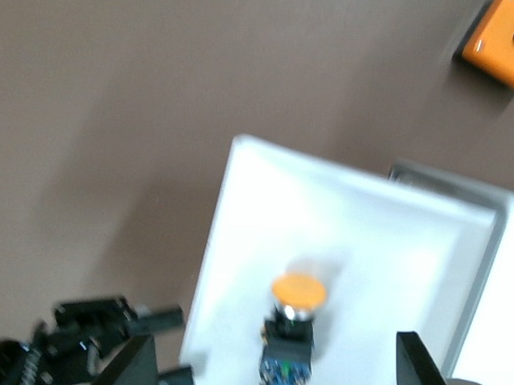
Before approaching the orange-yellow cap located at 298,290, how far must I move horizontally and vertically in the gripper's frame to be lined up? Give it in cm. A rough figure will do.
1 centimetre right / 3 centimetres down
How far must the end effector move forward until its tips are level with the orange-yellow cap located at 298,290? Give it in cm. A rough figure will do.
13 centimetres
